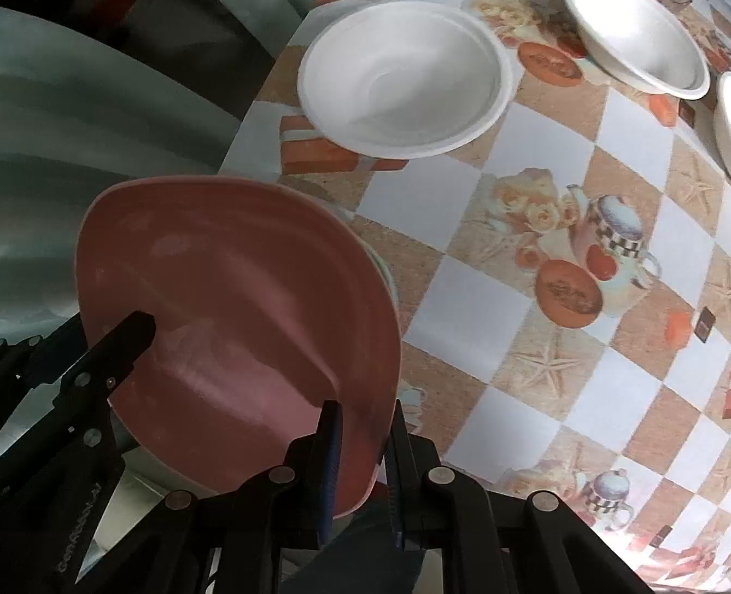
Input: Looking at this photo, what's the depth of the point at (141, 202)? Measure in inches.
Output: Roughly 3.9 inches.
Input: Tell me: the point at (407, 315) or the point at (145, 482), which is nearer the camera?
Output: The point at (407, 315).
Input: Compute the depth of the point at (281, 337) in camera coordinates. Measure in inches.
Output: Roughly 5.0 inches.
Input: Please tell me whether the point at (205, 301) or the point at (194, 539) is farther from the camera.
Output: The point at (205, 301).
Input: Under 10 inches from the camera, the point at (569, 423)? Return a boolean.
Output: True
Input: How far apart, point to point, are the point at (569, 423) and the point at (205, 301)? Measure in inches.
Output: Roughly 9.1 inches.
Input: what's the real distance the point at (141, 202) to the point at (281, 337)
Measure in inches.
Output: Roughly 3.0 inches.
